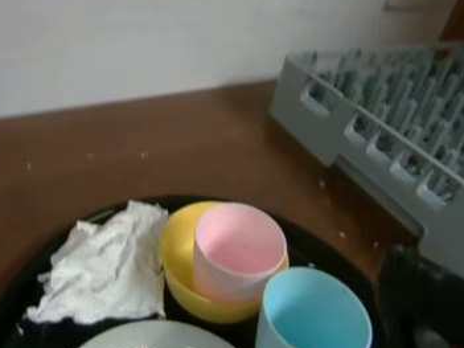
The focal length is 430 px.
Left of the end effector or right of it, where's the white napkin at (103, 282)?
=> It's left for the white napkin.
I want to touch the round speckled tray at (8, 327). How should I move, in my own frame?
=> To get to the round speckled tray at (8, 327): 13.5 cm left, 24.4 cm down and 17.3 cm forward.
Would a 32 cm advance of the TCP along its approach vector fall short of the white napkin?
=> no
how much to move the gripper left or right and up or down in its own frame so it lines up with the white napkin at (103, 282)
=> The alignment correction needed for the white napkin at (103, 282) in the tool frame is 5.8 cm left and 22.2 cm down.
